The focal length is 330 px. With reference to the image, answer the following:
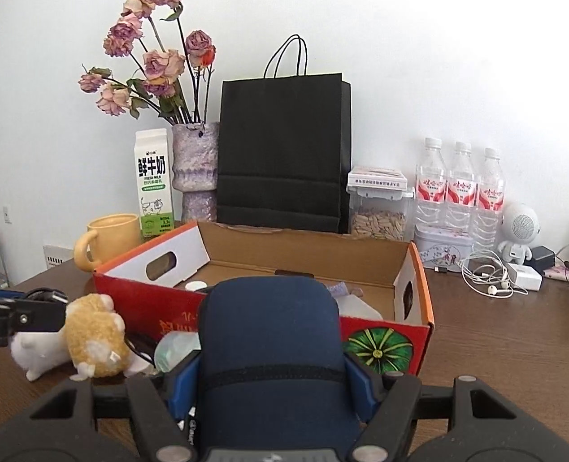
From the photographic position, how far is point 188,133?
25.55 inches

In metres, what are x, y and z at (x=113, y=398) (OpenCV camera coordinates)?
(-0.047, 0.044, 0.074)

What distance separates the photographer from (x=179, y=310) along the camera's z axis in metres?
0.279

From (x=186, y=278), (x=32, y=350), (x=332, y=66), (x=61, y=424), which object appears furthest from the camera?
(x=332, y=66)

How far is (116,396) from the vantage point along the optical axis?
7.4 centimetres

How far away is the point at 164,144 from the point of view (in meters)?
0.652

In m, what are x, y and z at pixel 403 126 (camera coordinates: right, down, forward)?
(0.237, -0.217, 0.621)

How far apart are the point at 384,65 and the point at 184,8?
53.1 centimetres

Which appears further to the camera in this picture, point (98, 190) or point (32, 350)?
point (98, 190)

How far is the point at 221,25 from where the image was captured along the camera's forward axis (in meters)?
0.693

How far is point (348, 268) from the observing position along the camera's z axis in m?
0.461

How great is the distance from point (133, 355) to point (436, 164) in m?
0.590

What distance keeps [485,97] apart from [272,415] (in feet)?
2.280

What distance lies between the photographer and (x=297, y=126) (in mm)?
590

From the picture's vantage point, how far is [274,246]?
0.484m

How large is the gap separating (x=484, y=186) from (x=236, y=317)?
23.48 inches

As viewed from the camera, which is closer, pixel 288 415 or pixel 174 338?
pixel 288 415

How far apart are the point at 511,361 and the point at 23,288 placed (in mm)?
693

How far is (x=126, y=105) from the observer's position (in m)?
0.614

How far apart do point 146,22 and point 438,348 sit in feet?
3.252

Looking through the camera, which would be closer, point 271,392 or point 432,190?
point 271,392

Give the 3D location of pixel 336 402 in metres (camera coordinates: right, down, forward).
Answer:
(0.017, 0.056, 0.098)

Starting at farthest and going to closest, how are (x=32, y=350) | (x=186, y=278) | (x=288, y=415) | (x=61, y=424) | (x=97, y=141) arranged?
(x=97, y=141) → (x=186, y=278) → (x=32, y=350) → (x=288, y=415) → (x=61, y=424)
